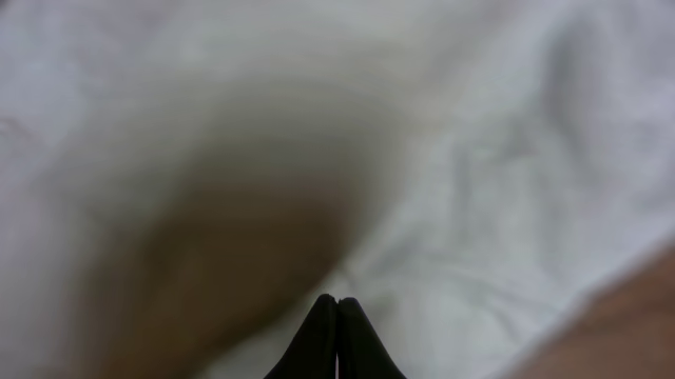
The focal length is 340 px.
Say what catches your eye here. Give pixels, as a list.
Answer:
- pale cloth (496,158)

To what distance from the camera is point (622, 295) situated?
18.6 cm

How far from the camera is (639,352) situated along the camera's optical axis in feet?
0.614

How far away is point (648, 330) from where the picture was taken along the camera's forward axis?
0.613 ft

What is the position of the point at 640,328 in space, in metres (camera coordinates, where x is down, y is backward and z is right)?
(0.076, -0.187, 0.166)

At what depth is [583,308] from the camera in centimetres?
18.5

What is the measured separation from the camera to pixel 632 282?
7.32 inches

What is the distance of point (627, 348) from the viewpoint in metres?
0.187

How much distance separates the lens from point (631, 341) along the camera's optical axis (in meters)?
0.187

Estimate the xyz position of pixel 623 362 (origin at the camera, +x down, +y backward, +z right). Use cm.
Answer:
(9.5, -18.7, 15.7)

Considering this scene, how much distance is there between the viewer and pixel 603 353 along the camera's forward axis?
18.6cm
